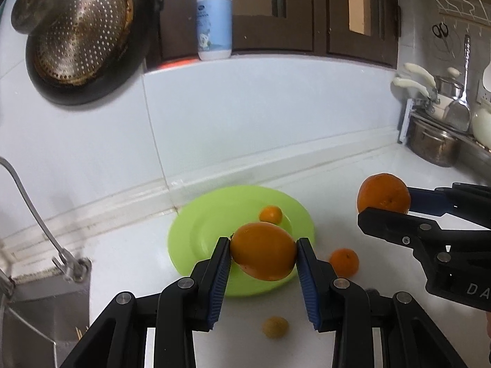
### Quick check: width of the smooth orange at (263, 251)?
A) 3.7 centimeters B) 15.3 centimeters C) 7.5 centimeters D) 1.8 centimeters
A

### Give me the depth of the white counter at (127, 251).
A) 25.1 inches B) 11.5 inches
B

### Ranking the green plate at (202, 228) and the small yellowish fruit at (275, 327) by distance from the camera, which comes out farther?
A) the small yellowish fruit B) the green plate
B

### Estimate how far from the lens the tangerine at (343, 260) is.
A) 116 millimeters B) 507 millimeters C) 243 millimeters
C

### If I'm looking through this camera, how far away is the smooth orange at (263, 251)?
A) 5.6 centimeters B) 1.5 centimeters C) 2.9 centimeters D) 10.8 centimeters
D

